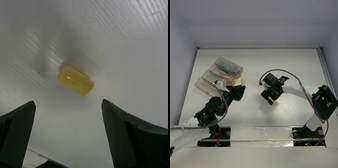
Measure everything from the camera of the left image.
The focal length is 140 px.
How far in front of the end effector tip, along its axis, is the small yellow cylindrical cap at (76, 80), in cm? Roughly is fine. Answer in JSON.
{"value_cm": 2}
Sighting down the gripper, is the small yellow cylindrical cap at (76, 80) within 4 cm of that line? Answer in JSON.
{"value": true}
